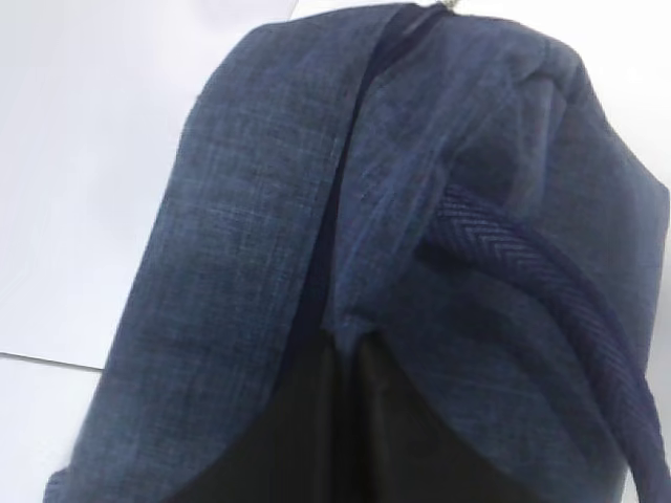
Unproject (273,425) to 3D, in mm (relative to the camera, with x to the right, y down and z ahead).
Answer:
(-10, 29, 79)

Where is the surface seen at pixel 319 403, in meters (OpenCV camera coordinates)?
(-0.003, 0.028, 0.085)

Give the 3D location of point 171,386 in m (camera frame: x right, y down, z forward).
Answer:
(-0.033, 0.030, 0.104)

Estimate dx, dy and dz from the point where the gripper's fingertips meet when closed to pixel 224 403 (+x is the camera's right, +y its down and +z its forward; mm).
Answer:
(-25, 2, -16)

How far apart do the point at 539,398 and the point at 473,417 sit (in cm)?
2.0

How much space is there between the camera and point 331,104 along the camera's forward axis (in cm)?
11.5

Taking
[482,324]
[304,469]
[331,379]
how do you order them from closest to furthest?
1. [304,469]
2. [331,379]
3. [482,324]

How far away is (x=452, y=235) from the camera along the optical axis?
122mm

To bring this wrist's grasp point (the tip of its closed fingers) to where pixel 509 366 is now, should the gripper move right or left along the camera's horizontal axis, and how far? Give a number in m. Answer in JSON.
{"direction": "right", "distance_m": 0.041}

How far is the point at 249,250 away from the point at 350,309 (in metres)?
0.025

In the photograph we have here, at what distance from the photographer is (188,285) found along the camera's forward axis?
107 millimetres

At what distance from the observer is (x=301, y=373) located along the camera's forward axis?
0.095 meters

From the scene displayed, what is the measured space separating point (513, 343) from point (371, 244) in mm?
49

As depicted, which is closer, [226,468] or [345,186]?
[226,468]

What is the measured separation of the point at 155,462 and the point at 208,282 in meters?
0.036

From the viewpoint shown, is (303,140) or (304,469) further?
(303,140)

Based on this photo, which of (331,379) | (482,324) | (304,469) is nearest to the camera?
(304,469)

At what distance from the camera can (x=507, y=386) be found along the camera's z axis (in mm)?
127

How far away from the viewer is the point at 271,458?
0.232 feet

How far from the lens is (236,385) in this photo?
0.105m

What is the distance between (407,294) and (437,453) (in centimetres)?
5.1

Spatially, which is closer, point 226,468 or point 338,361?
point 226,468

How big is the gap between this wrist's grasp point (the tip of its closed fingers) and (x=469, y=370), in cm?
3.0

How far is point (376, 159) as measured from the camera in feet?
0.379

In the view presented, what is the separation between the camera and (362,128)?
4.62 inches
